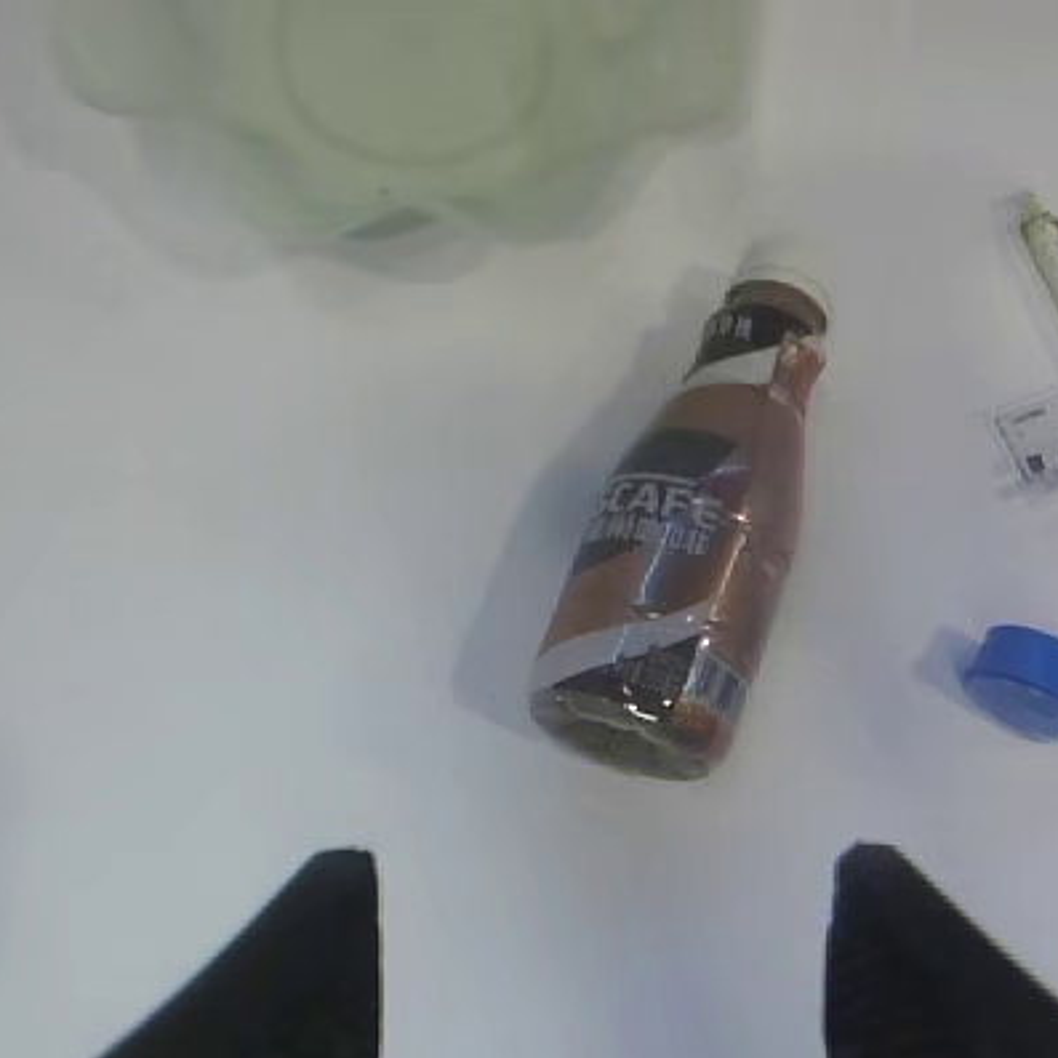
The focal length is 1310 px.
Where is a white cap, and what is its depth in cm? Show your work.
Pixel: (779, 259)
Edge pixels: (747, 253), (824, 282)
Apparent size = √((824 − 747)² + (282 − 253)²) = 82 px
Real size ≈ 2.6 cm
Depth = focal length × real size ÷ apparent size = 1310 × 2.6 ÷ 82 = 41.5 cm
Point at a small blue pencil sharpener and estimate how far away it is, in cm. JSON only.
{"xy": [1051, 691], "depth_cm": 36.9}
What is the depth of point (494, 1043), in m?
0.36
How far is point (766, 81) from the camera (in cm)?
46.3
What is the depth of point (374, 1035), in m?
0.11
